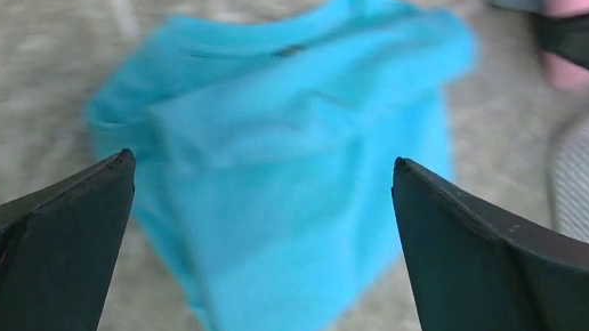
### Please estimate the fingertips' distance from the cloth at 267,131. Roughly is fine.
Roughly 12 centimetres.

